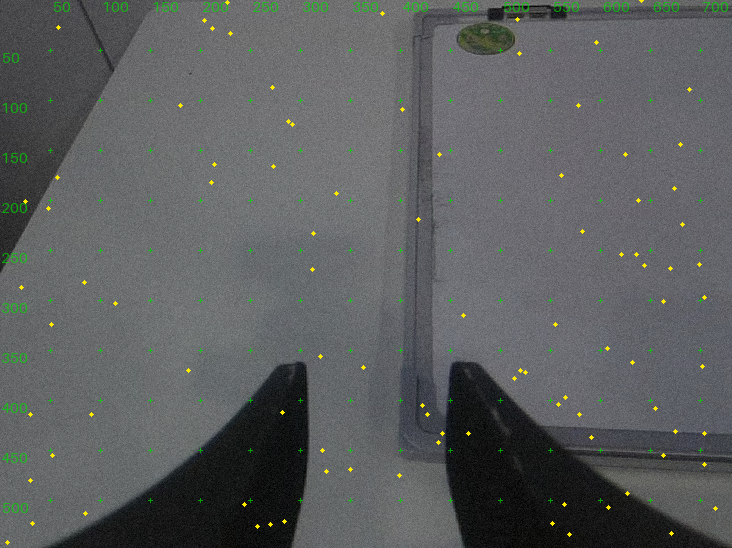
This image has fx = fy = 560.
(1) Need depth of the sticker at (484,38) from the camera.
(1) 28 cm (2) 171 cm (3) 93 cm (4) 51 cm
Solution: (4) 51 cm
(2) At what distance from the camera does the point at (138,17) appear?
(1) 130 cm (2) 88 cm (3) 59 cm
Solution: (3) 59 cm
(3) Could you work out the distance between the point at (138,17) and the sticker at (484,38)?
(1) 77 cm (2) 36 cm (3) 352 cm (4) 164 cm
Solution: (2) 36 cm
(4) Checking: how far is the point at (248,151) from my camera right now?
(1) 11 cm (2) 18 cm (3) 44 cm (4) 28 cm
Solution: (3) 44 cm
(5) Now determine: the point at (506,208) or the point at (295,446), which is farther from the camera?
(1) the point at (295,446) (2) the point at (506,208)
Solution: (2) the point at (506,208)
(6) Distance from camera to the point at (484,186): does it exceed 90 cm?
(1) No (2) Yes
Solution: (1) No
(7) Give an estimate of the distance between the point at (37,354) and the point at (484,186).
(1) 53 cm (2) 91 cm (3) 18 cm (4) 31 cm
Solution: (4) 31 cm
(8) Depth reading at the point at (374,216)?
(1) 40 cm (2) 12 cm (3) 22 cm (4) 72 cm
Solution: (1) 40 cm
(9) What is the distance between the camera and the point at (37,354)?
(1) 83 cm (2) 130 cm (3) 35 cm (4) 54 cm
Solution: (3) 35 cm
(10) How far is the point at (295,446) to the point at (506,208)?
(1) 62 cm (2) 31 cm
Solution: (2) 31 cm
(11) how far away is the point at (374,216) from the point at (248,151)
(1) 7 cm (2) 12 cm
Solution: (2) 12 cm
